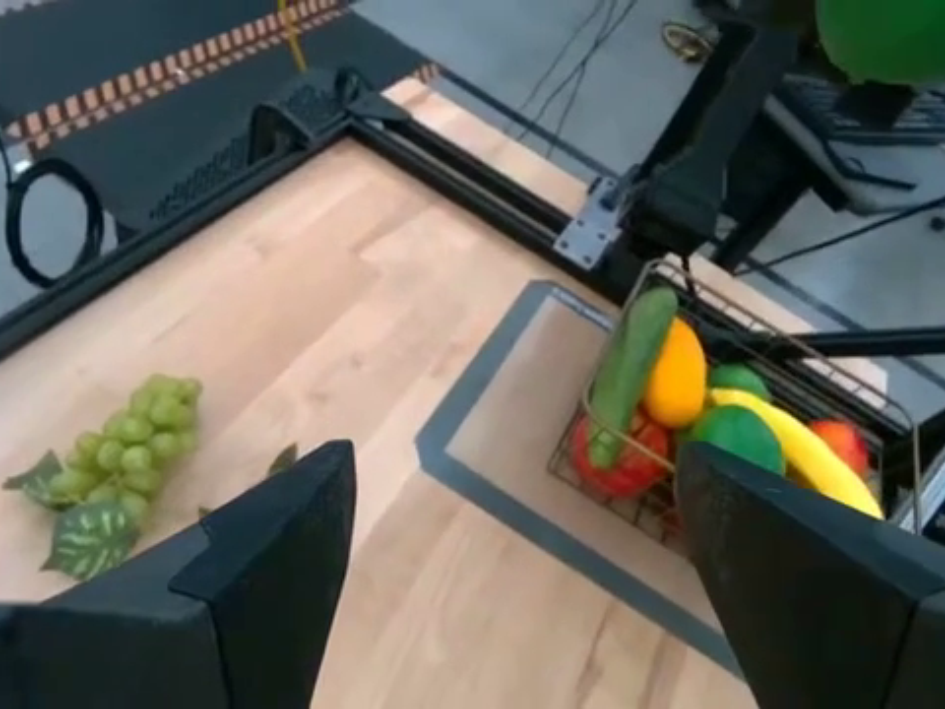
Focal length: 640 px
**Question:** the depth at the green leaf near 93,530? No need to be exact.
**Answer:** about 39 centimetres

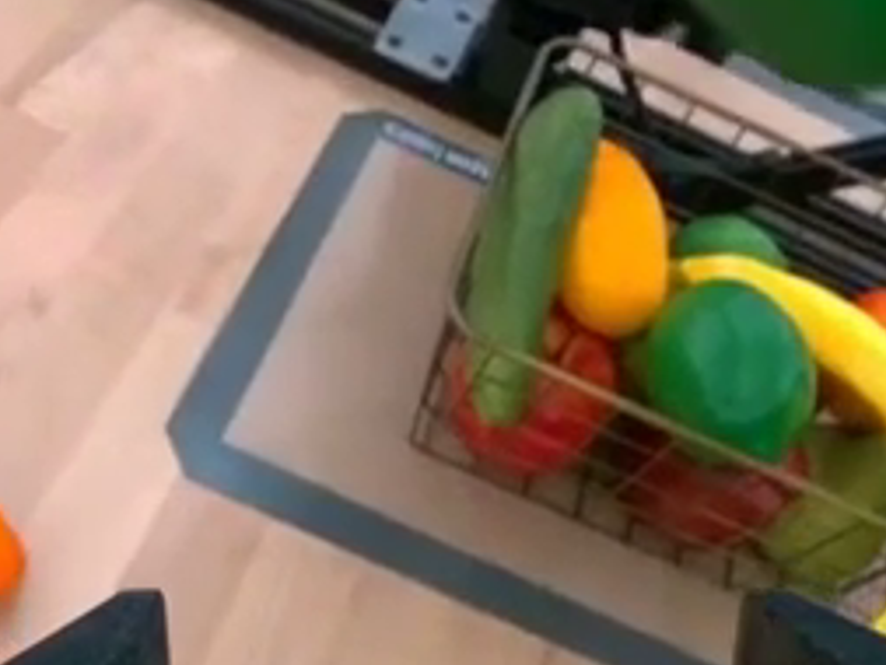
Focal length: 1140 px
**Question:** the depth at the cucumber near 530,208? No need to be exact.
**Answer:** about 50 centimetres

